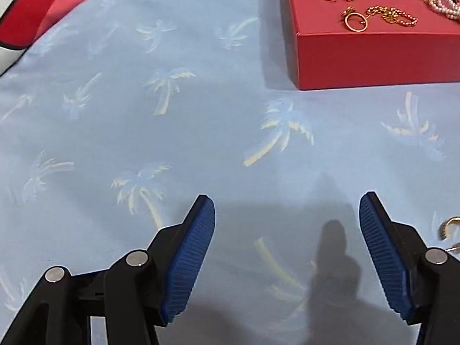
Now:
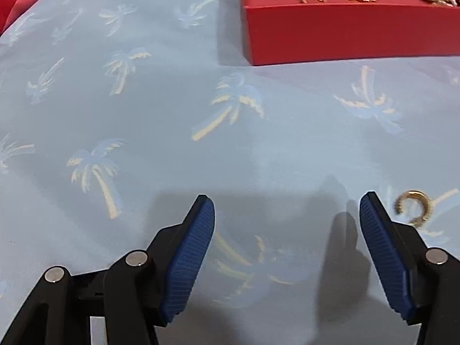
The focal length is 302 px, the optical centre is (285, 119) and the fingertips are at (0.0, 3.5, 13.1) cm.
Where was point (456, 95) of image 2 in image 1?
out of view
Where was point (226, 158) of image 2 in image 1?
[277, 184]
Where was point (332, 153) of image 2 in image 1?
[381, 180]
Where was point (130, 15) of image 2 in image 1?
[169, 33]
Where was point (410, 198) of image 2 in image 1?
[453, 224]
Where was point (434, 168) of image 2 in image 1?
out of view
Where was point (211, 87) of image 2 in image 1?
[259, 111]
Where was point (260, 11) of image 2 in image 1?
[309, 37]
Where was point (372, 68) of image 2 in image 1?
[416, 94]
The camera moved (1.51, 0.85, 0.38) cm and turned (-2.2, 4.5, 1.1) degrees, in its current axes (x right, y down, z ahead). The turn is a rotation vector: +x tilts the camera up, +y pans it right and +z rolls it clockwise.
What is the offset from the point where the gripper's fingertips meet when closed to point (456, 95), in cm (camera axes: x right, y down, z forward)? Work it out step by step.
In image 1: out of view, so can't triangulate
Estimated depth ≈ 18.5 cm
Right of the camera ≈ 11.9 cm
Down from the camera ≈ -1.6 cm
From the fingertips = (right, down, depth) - fingertips = (11.9, -1.6, 18.5) - (0.0, 3.5, 13.1) = (11.9, -5.1, 5.4) cm
Would the fingertips close on that exact spot? no
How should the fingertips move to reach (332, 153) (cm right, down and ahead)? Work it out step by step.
In image 1: (381, 180)
Lens distortion: too large to triangulate
Estimated depth ≈ 15.6 cm
Right of the camera = (x - centre x) × depth / focal length = (332 - 285) × 15.6 / 302 = 2.4 cm
Down from the camera = (y - centre y) × depth / focal length = (153 - 119) × 15.6 / 302 = 1.8 cm
From the fingertips = (right, down, depth) - fingertips = (2.4, 1.8, 15.6) - (0.0, 3.5, 13.1) = (2.4, -1.7, 2.5) cm
Would the fingertips close on that exact spot? no
